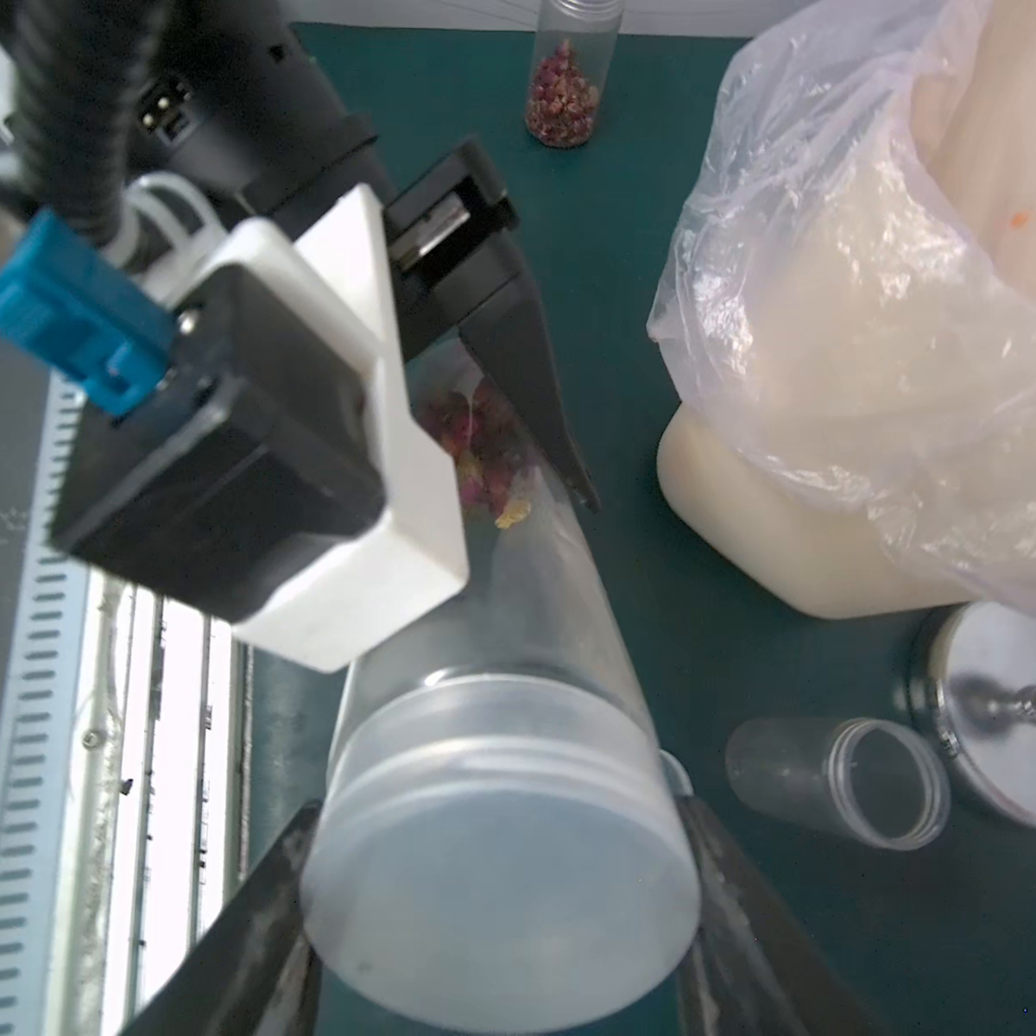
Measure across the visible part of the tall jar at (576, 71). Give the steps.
Actual size ≈ 6.3 cm
Opposite edges: (531, 65), (606, 76)
Size in the image = sqrt((606 - 531)^2 + (76 - 65)^2) = 76 px
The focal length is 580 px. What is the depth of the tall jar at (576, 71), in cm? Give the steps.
Distance = focal length * actual size / size in the image = 580 * 6.3 / 76 = 48.1 cm
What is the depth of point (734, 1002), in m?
0.077
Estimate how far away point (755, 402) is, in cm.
23.5
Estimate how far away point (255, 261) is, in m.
0.077
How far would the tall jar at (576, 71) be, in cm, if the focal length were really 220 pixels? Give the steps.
Distance = focal length * actual size / size in the image = 220 * 6.3 / 76 = 18.2 cm
